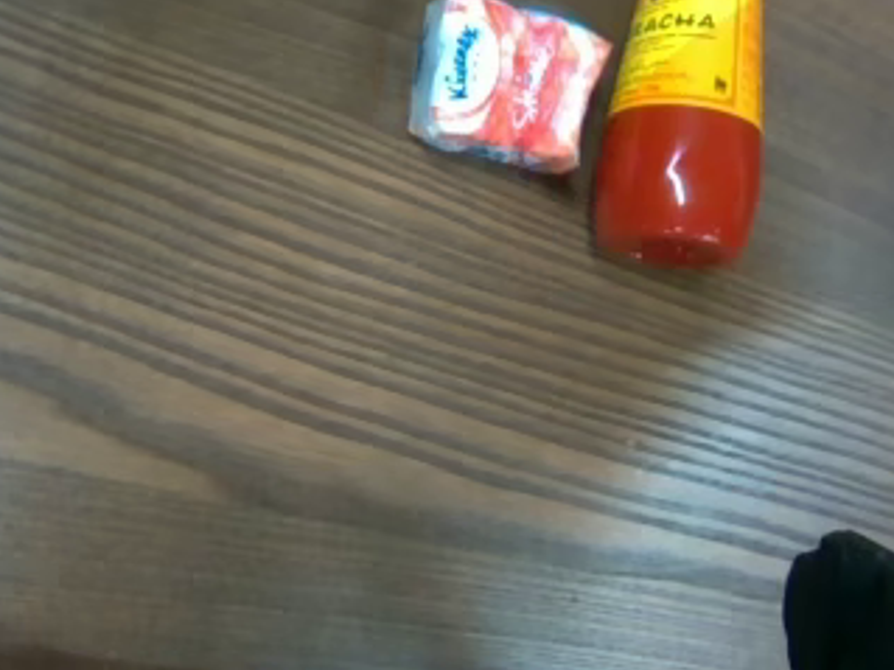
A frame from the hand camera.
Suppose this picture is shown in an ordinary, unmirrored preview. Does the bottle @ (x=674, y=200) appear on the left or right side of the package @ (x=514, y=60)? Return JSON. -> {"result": "right"}
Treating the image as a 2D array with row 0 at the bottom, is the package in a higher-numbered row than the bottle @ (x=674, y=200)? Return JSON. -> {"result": "yes"}
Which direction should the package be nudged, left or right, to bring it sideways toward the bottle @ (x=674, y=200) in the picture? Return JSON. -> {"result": "right"}
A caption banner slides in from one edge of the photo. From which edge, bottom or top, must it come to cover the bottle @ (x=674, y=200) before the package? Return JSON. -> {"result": "bottom"}
